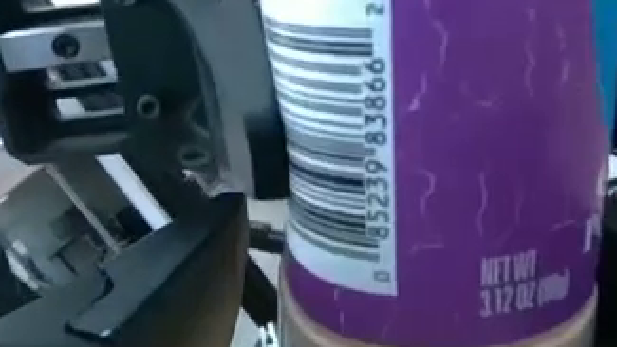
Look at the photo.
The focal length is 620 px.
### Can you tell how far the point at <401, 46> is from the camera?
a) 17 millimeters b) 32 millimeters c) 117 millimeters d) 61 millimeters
d

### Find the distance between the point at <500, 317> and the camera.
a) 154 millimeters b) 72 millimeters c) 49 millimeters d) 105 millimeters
b

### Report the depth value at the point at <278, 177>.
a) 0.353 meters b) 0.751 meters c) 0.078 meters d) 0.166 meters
c

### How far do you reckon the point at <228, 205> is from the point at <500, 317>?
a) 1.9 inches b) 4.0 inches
a

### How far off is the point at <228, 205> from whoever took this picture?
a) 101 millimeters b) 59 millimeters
a

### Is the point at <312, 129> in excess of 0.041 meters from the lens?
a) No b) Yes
b

